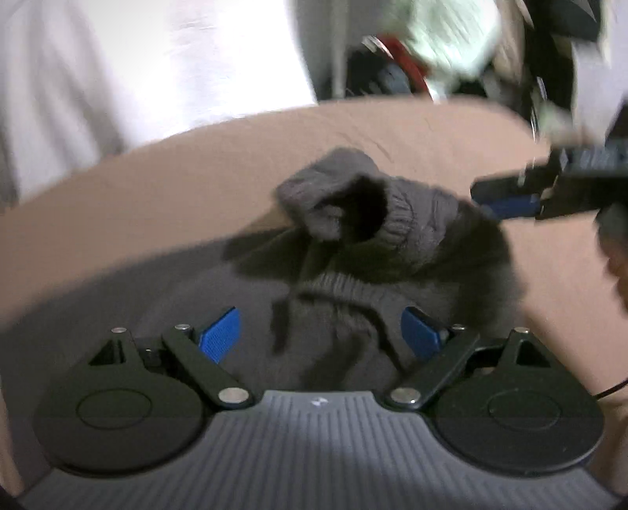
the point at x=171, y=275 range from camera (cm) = 25.2
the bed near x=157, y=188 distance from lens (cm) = 33.7
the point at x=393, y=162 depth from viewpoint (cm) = 36.5
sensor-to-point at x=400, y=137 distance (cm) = 40.8
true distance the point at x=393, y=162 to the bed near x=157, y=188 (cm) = 31.4
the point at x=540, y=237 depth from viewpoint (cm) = 29.5
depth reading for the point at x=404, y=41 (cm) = 74.9
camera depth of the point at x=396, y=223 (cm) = 19.9
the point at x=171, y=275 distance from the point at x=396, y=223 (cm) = 20.4
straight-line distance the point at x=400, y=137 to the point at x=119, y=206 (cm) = 41.6
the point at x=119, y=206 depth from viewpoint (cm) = 31.9
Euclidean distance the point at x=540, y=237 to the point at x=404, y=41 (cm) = 82.2
